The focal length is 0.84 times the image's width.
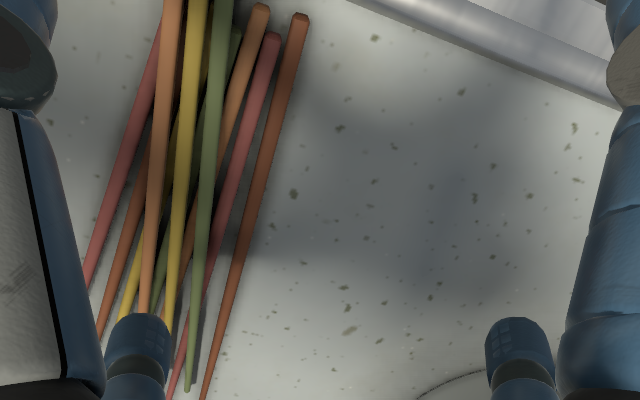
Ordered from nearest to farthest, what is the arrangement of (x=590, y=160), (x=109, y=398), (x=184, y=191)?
(x=109, y=398) < (x=184, y=191) < (x=590, y=160)

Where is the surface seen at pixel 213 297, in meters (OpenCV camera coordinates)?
(-0.058, 0.053, 0.294)

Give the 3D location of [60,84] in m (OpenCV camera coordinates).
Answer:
(-0.110, -0.049, 0.230)

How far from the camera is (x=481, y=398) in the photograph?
0.315 meters

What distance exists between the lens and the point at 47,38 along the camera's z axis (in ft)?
0.296

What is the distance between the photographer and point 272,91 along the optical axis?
0.238 metres

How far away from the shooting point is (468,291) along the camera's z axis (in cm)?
30.4

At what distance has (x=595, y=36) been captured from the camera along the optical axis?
23.2cm

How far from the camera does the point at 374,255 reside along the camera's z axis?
28.7 centimetres

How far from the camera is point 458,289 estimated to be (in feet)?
0.993

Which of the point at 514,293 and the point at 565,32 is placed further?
the point at 514,293

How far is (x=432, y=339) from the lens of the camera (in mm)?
321

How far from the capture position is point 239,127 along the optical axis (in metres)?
0.239

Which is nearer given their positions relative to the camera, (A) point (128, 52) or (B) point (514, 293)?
(A) point (128, 52)

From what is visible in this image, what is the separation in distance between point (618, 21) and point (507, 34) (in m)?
0.146

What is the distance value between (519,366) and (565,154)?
5.29 inches

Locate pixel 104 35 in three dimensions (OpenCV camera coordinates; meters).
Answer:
(-0.088, -0.067, 0.221)

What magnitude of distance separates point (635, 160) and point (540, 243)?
0.241 meters

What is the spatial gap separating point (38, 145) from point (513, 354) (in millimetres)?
153

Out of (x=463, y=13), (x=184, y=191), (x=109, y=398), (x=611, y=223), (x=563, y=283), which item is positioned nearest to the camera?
(x=611, y=223)

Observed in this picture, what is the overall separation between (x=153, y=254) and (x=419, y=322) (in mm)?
153

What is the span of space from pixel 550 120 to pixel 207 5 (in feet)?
0.531
